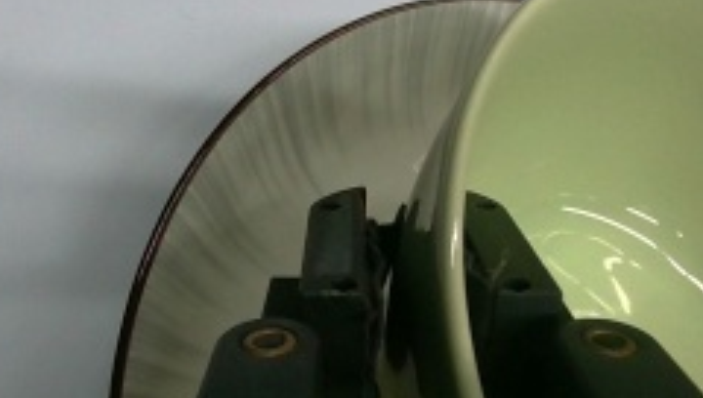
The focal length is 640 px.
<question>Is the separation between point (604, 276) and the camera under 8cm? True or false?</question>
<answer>false</answer>
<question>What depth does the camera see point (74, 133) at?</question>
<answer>13.4cm</answer>
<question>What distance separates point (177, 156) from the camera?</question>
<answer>14.0cm</answer>
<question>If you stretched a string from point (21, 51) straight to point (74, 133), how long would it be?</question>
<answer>2.2cm</answer>
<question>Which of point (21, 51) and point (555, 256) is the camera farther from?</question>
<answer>point (555, 256)</answer>
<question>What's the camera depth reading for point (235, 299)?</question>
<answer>11.9cm</answer>
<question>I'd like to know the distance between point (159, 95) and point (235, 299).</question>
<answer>5.4cm</answer>
